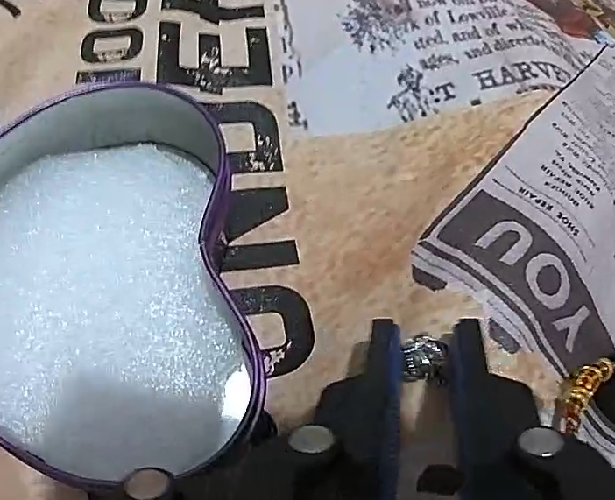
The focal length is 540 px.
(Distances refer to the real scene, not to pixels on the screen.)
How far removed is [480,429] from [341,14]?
0.177m

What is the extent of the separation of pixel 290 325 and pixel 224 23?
115 millimetres

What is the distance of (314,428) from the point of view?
86 mm

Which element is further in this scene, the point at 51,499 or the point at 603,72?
the point at 603,72

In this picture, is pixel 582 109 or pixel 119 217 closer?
pixel 119 217

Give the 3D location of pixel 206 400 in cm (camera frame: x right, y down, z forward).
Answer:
(-2.3, 3.3, 11.6)

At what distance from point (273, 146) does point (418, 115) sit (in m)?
0.053

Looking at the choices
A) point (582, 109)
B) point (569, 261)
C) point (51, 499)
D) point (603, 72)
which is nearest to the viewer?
point (51, 499)

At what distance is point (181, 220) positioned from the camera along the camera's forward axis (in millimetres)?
135

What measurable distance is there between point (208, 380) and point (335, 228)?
68 mm

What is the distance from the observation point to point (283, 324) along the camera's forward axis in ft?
0.500

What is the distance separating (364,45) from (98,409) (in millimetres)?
159

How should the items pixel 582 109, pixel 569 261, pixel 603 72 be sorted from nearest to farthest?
pixel 569 261 → pixel 582 109 → pixel 603 72

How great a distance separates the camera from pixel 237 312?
0.121 meters

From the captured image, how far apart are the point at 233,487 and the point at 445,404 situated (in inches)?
2.36

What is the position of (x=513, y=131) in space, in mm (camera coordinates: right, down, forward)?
(68, -39, 167)

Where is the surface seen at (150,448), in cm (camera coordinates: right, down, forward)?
(-3.6, 4.3, 11.0)

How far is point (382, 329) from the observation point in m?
0.116

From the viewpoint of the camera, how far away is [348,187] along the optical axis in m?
0.173

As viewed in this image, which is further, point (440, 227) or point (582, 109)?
point (582, 109)

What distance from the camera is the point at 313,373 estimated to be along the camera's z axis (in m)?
0.141

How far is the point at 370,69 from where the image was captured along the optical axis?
0.194 m

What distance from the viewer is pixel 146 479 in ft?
0.251
